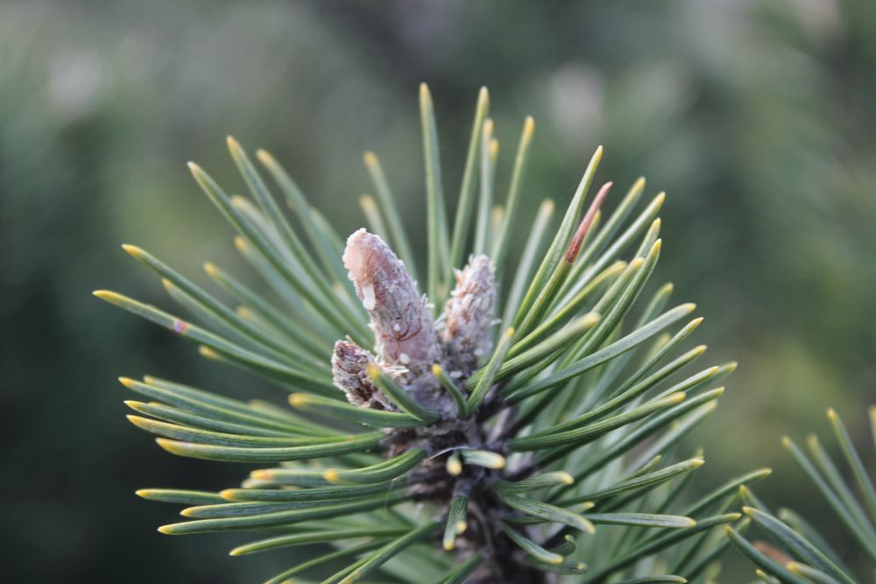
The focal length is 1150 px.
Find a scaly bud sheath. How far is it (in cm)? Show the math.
Position in the image: (396, 317)
Edges: (357, 231), (438, 410)
Span in the image = √((438 − 357)² + (410 − 231)²) = 196 px
Real span ≈ 1.3 cm
Depth = focal length × real span / span in the image = 1150 × 1.3 / 196 = 7.6 cm
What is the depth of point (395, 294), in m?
0.075
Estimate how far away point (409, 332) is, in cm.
7.7
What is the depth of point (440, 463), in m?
0.080
